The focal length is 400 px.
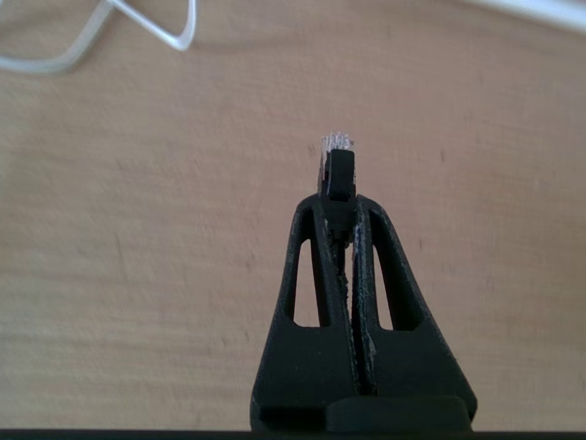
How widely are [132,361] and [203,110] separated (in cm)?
12.1

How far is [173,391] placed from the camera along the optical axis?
0.17m

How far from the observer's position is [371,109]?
0.705 feet

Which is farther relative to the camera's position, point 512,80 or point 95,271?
point 512,80

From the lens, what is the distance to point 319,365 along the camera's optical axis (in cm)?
7.5

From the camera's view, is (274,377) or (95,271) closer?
(274,377)

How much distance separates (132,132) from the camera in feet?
0.63

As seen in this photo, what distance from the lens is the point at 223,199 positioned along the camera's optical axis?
0.634ft

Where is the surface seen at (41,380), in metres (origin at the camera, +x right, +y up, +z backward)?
(-0.106, -0.068, -0.169)

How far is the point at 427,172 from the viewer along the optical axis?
0.21 m

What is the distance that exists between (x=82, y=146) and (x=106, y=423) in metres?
0.12

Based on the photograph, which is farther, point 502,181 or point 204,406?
point 502,181

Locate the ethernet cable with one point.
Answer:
(339,173)

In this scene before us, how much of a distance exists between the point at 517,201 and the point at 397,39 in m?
0.11

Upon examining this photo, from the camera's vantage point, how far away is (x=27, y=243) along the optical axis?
17.9 cm

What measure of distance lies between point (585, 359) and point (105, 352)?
23.7 centimetres

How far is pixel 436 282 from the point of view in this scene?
20.3 cm

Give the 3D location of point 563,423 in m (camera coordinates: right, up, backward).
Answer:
(0.136, -0.103, -0.196)
